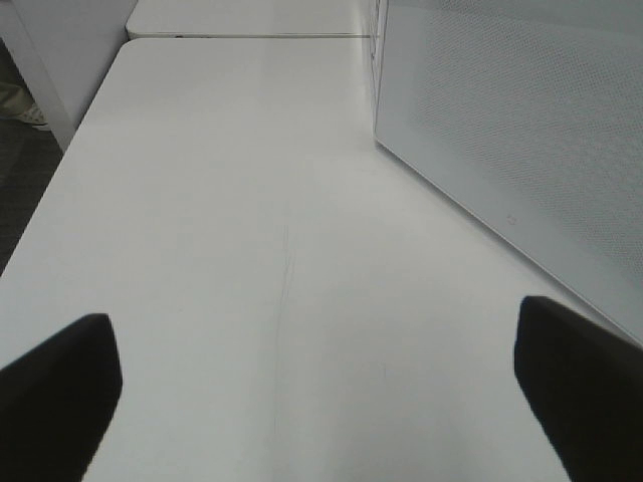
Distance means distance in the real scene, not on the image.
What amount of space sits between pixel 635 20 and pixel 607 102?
0.052 m

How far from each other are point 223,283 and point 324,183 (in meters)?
0.152

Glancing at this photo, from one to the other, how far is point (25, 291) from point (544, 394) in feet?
1.450

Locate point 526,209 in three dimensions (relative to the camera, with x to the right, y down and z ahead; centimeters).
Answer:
(17.2, -0.8, 41.3)

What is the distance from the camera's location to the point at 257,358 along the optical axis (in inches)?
15.24

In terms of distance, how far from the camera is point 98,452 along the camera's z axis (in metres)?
0.344

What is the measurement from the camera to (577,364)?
0.097 metres

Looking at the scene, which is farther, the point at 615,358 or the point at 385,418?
the point at 385,418

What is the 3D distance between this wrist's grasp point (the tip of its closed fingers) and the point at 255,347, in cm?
28.6

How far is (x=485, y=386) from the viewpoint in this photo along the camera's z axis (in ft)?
1.216

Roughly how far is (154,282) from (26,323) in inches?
4.07

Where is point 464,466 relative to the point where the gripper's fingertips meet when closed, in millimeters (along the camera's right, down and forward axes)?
(97, 134, 214)

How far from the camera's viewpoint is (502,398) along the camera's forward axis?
0.365 meters

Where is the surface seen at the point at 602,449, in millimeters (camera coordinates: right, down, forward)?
(51, 42, 91)

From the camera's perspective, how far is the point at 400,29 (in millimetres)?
439

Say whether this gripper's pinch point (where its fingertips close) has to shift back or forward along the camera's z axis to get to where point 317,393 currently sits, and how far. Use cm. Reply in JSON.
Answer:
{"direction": "forward", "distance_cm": 24.8}

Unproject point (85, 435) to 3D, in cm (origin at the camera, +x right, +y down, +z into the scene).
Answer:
(-4.9, 4.5, 10.5)

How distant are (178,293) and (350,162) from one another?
0.226 m

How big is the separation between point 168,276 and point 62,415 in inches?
13.90

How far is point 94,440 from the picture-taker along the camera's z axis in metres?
0.109

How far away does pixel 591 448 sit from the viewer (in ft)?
0.309

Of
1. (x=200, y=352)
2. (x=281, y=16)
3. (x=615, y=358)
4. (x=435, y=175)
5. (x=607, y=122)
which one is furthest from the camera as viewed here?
(x=281, y=16)

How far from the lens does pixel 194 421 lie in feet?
1.171

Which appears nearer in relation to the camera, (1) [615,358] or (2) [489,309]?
(1) [615,358]

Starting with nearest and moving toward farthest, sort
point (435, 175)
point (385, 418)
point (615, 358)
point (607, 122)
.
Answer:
point (615, 358) → point (607, 122) → point (385, 418) → point (435, 175)

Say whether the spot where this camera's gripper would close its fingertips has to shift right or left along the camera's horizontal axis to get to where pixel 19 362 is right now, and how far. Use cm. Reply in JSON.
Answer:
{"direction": "left", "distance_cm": 5.6}
